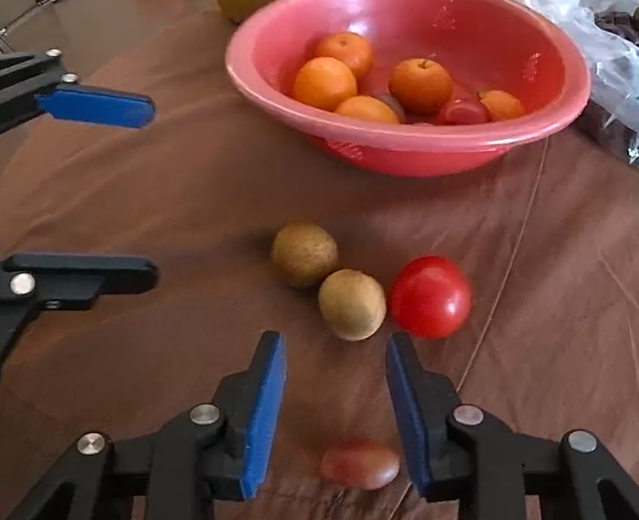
Determine whether pixel column 93, row 188 or the red tomato at column 429, row 297 is closer to the camera. Reply in plain English.
=> Should be the red tomato at column 429, row 297.
I want the depth gap: how far behind the small reddish fruit at column 359, row 463 is pixel column 537, row 236, in inches? Reply in plain English.
=> About 2.0 inches.
Has pixel column 409, row 163 got more than 13 inches of space between it and the camera?
=> no
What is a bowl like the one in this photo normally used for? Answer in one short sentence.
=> It is used for holding food or other small items.
What depth would a depth sensor at the camera report for pixel column 45, row 13, in inches? Reply in plain English.
=> The camera is 108.6 inches from pixel column 45, row 13.
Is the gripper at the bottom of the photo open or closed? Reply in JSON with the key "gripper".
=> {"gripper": "open"}
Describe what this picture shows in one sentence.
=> Black gripper jaws with blue pads reach over a brown-covered surface where two round brown fruits, a shiny red tomato and a smaller reddish fruit lie in front of a pink bowl of orange and red fruit.
